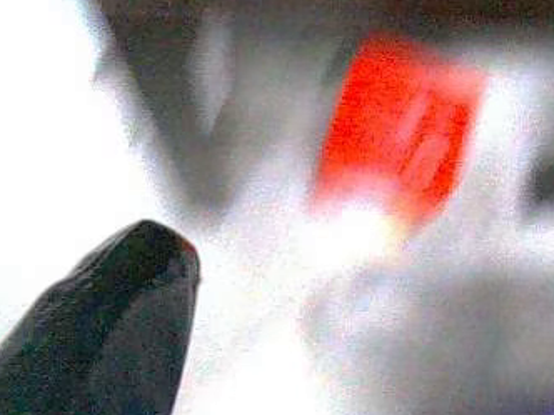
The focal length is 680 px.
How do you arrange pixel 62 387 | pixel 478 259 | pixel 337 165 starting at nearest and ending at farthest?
pixel 62 387 → pixel 337 165 → pixel 478 259

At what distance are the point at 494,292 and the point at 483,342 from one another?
52mm

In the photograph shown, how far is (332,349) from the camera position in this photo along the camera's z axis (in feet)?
2.097

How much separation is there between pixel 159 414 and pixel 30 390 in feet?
0.086

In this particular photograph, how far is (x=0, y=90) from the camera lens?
26.75 inches

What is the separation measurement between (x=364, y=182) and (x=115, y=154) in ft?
0.851

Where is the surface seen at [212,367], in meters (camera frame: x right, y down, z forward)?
(-0.057, 0.148, 0.632)

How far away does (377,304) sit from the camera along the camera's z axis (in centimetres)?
64.9

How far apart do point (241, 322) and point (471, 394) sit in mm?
232

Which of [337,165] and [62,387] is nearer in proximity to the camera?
[62,387]

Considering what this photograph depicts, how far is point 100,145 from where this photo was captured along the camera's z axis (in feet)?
2.234

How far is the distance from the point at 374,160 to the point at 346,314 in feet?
0.586

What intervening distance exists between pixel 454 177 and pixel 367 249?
153mm

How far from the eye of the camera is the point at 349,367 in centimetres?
63.6

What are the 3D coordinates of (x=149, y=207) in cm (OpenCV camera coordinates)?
(-11.9, 0.1, 66.8)

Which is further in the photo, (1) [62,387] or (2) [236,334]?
(2) [236,334]

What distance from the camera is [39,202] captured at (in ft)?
2.204

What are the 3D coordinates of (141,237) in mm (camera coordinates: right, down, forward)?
(-19, 4, 98)

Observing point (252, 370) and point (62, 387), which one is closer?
point (62, 387)

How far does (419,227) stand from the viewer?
66.6 cm

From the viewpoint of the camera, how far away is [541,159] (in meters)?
0.688

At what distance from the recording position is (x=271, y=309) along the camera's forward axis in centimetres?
64.6

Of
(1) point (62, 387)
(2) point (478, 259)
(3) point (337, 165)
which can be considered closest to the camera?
(1) point (62, 387)
